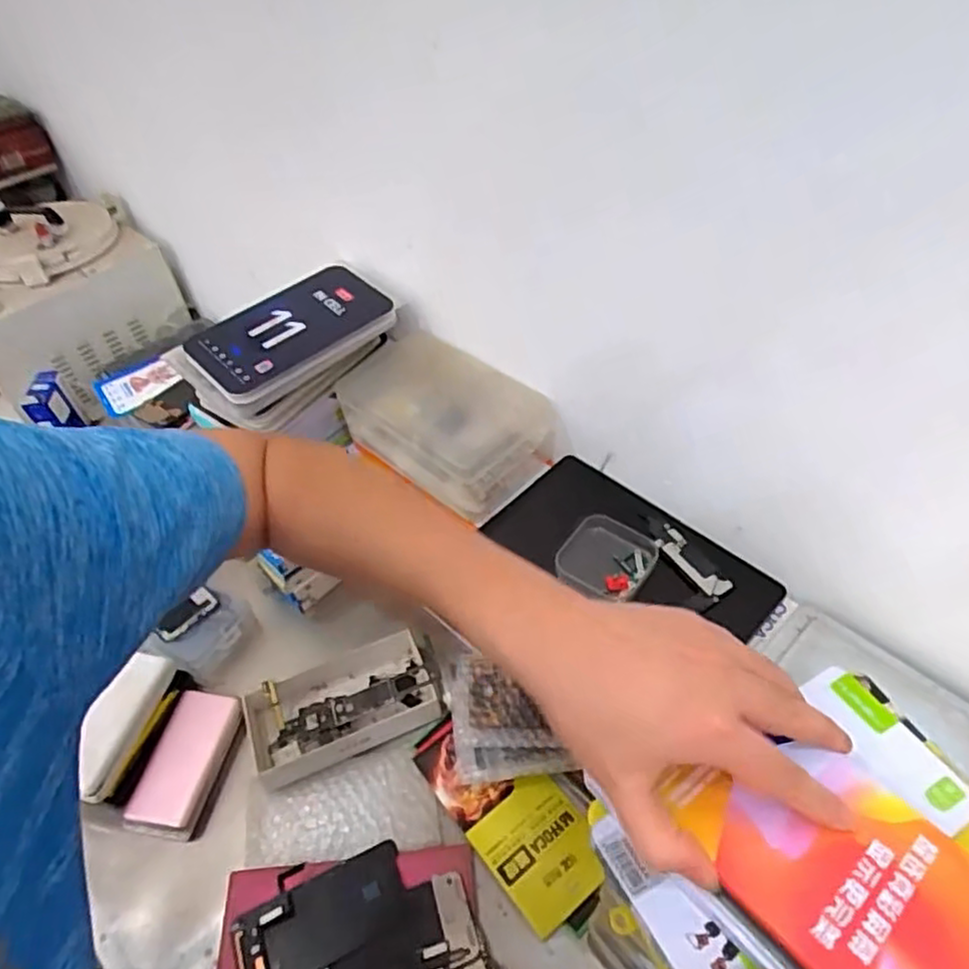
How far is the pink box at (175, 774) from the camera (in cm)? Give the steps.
Edges: (219, 694), (155, 833)
Actual span ≈ 15.0 cm
Span in pixels = √((219 − 155)² + (833 − 694)²) = 153 px
Focal length ≈ 680 px
Distance from the camera = focal length × actual span ÷ span in pixels = 680 × 15.0 ÷ 153 = 66.7 cm
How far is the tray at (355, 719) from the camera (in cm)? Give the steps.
Edges: (253, 749), (437, 675)
Actual span ≈ 20.2 cm
Span in pixels = √((437 − 253)² + (749 − 675)²) = 198 px
Distance from the camera = focal length × actual span ÷ span in pixels = 680 × 20.2 ÷ 198 = 69.4 cm
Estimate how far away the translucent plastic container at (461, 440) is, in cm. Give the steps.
Edges: (361, 363), (535, 478)
Actual span ≈ 18.9 cm
Span in pixels = √((535 − 361)² + (478 − 363)²) = 209 px
Distance from the camera = focal length × actual span ÷ span in pixels = 680 × 18.9 ÷ 209 = 61.5 cm
